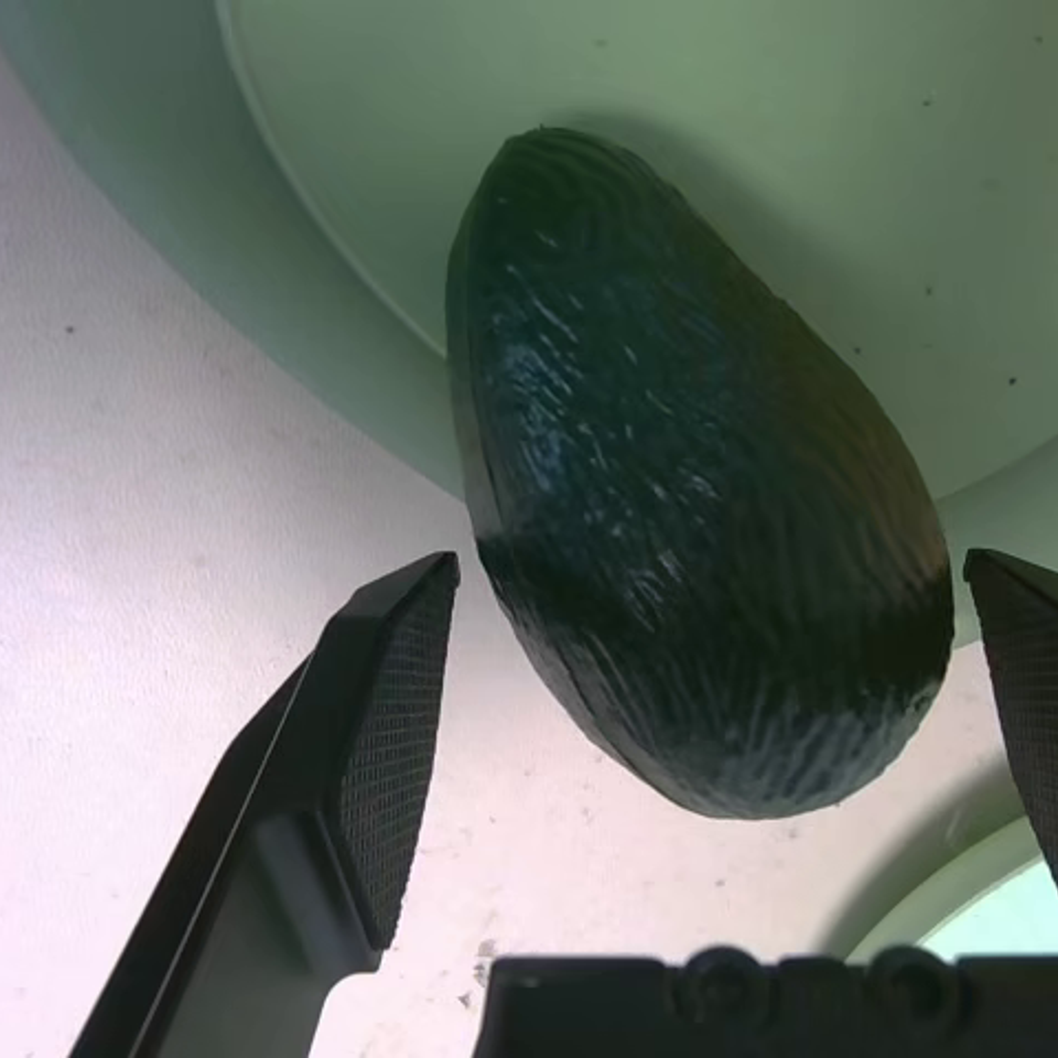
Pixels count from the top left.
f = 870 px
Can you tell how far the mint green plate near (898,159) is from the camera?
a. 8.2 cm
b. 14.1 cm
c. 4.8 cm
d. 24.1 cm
b
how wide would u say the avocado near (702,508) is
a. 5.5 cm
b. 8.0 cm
a
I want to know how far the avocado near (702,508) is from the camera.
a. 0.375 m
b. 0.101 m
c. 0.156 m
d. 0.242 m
b
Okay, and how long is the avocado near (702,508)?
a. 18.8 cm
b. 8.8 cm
b
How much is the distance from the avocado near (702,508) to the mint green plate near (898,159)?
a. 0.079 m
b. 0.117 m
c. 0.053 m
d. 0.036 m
a
